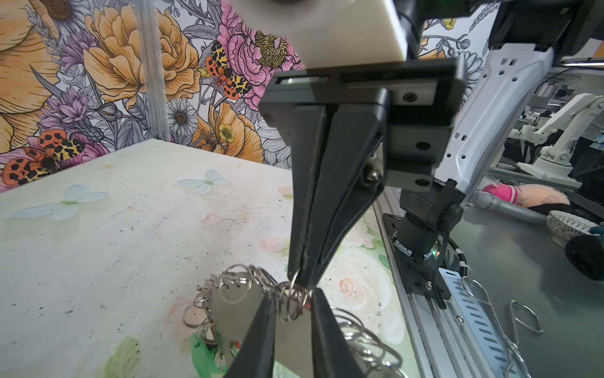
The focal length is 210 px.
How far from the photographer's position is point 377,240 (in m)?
0.428

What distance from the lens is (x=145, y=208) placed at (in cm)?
40.7

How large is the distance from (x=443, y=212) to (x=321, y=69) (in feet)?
1.102

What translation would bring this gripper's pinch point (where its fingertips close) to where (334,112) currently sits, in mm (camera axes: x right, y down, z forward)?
(20, -82, 9)

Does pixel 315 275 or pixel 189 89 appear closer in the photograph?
pixel 315 275

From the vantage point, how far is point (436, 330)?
0.957 ft

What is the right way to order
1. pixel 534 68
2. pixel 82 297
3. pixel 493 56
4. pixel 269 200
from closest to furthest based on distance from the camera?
pixel 82 297, pixel 534 68, pixel 493 56, pixel 269 200

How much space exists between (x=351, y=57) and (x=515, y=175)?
1.215 metres

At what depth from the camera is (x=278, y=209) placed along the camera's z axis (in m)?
0.471

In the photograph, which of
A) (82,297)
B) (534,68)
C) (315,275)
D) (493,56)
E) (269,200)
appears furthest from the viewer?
(269,200)

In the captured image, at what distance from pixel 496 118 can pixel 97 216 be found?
0.653 m

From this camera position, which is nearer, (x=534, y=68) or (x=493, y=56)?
(x=534, y=68)

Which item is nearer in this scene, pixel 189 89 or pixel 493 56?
pixel 493 56

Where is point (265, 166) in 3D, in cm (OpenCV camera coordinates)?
(-8.6, -4.3, 64.4)

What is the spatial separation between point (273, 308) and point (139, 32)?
2.703 ft

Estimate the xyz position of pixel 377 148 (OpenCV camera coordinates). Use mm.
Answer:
(42, -16, 107)

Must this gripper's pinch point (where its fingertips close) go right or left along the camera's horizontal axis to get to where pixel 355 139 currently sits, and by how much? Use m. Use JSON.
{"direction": "right", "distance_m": 0.027}

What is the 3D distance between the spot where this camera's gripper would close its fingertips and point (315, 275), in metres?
0.015

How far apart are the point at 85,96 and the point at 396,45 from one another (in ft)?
2.328

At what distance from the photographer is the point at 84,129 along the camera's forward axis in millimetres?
529

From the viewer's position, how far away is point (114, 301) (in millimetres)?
258

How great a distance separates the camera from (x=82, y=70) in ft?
1.630

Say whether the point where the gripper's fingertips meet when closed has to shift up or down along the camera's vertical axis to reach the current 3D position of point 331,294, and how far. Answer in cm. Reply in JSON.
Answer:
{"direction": "down", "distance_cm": 10.4}

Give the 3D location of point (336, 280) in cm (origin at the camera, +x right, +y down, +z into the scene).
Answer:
(6.6, 14.6, 33.5)

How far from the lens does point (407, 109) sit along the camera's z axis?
0.344 ft

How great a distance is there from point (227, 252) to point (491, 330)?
1.328ft

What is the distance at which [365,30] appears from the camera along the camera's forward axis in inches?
3.29
